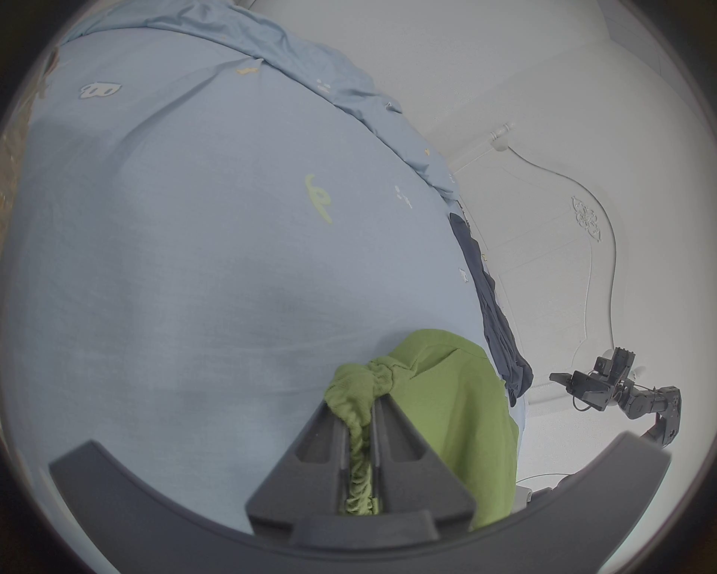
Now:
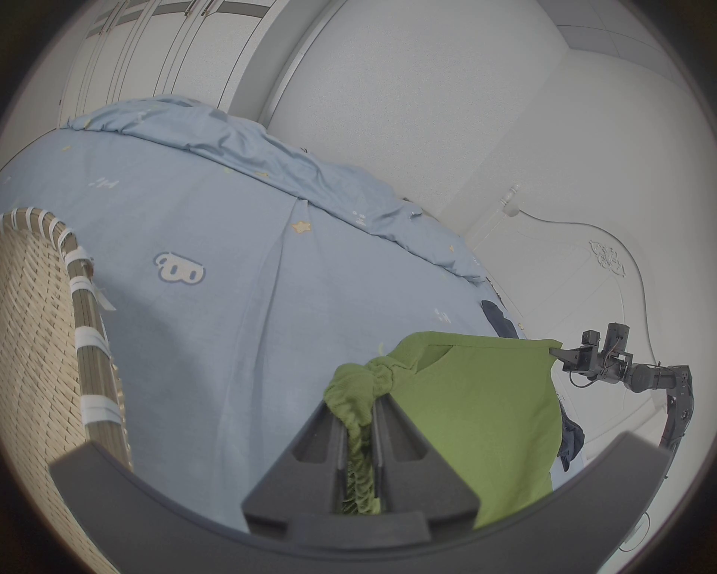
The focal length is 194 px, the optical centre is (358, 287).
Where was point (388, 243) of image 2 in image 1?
[354, 120]
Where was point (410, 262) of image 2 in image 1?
[375, 143]
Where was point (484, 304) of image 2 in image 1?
[452, 217]
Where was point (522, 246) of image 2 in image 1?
[502, 181]
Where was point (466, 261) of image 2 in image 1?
[441, 172]
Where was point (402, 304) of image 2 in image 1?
[353, 161]
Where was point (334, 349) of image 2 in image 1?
[239, 155]
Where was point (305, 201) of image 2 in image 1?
[260, 59]
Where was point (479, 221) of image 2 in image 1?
[463, 148]
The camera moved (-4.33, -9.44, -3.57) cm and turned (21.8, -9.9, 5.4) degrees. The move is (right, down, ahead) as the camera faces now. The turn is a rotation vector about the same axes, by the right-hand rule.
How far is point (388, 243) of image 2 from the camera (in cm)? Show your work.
Same point in image 1: (354, 120)
Lens distortion: too large to triangulate
Depth ≈ 46.6 cm
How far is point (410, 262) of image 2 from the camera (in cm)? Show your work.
Same point in image 1: (375, 143)
Lens distortion: too large to triangulate
Depth ≈ 45.6 cm
